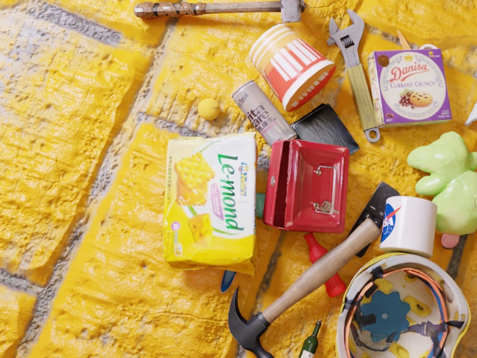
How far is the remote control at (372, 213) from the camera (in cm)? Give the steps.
Edge pixels: (396, 190), (356, 255)
Actual size across the view ≈ 14.4 cm
Size in the image = √((396 - 356)² + (255 - 190)²) = 76 px
Focal length ≈ 570 px
Distance = focal length × actual size / size in the image = 570 × 14.4 / 76 = 108.0 cm
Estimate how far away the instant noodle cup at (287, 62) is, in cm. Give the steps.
Edge pixels: (259, 36), (316, 93)
Actual size across the view ≈ 15.0 cm
Size in the image = √((316 - 259)² + (93 - 36)²) = 81 px
Distance = focal length × actual size / size in the image = 570 × 15.0 / 81 = 105.6 cm
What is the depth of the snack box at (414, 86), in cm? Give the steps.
Edge pixels: (405, 49), (413, 125)
Actual size across the view ≈ 14.8 cm
Size in the image = √((413 - 405)² + (125 - 49)²) = 76 px
Distance = focal length × actual size / size in the image = 570 × 14.8 / 76 = 111.0 cm
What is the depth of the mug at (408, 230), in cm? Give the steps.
Edge pixels: (412, 196), (404, 252)
Actual size across the view ≈ 10.0 cm
Size in the image = √((412 - 404)² + (252 - 196)²) = 57 px
Distance = focal length × actual size / size in the image = 570 × 10.0 / 57 = 100.0 cm
